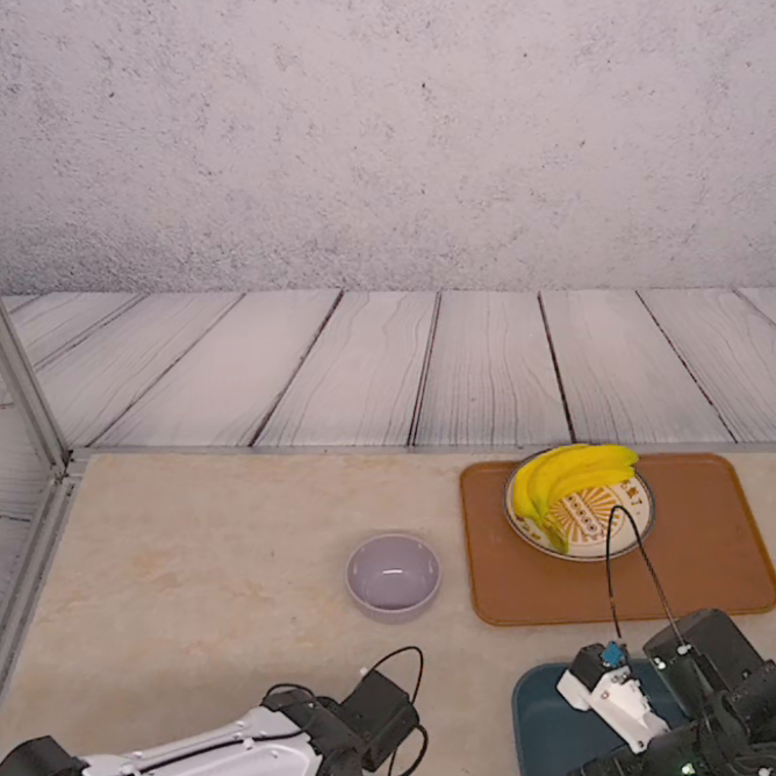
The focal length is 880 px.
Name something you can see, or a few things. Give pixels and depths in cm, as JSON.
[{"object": "brown rectangular mat", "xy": [708, 533], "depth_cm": 112.2}, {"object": "yellow banana bunch", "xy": [541, 479], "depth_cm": 111.7}]
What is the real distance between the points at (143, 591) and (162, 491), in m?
0.18
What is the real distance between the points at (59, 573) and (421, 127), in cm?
70.0
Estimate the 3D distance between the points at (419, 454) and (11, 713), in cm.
61.7
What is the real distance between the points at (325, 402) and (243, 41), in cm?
46.6
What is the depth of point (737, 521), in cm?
114.7
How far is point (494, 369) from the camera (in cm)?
116.3
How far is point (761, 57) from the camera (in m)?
0.88
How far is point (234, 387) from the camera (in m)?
1.19
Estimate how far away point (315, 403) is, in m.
1.21
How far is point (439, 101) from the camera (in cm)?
91.0
